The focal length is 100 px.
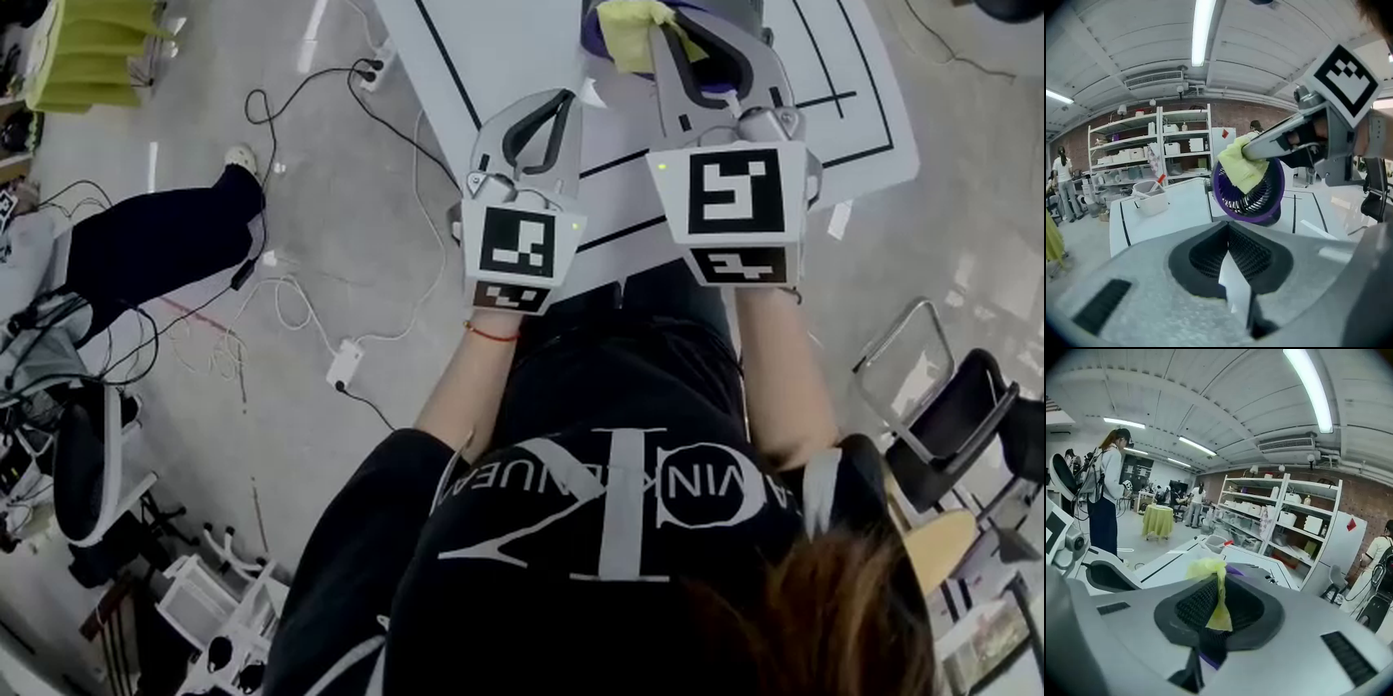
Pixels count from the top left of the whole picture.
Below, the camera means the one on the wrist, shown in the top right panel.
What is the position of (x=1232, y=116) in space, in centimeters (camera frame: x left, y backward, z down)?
(-33.4, -264.2, -159.7)

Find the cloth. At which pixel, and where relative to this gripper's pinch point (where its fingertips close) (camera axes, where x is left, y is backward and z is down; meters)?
(1240, 163), offset (-0.016, -0.054, -0.067)

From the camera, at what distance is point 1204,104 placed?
2420 millimetres

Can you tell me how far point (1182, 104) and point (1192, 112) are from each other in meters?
0.855

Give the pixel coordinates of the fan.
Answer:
(1251, 197)

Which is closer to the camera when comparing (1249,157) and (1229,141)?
(1249,157)

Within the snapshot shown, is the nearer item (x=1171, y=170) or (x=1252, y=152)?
(x=1252, y=152)

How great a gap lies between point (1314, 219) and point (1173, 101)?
3201 mm

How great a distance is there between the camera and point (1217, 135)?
2017mm

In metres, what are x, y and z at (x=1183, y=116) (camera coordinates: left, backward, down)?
(0.811, -2.032, -1.232)

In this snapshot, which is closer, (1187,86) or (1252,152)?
(1252,152)

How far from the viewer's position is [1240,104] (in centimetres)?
262.1

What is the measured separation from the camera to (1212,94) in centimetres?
218.8

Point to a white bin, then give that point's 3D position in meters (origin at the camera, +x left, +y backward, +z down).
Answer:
[1150, 200], at (0.217, -0.287, 0.084)

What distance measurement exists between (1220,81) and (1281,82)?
1.674 meters

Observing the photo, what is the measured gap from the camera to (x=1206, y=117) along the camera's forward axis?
209.2cm

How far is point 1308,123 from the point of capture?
0.294 ft

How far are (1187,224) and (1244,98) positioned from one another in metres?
3.167

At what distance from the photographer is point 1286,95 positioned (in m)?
2.476

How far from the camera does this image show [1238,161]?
6.48 inches
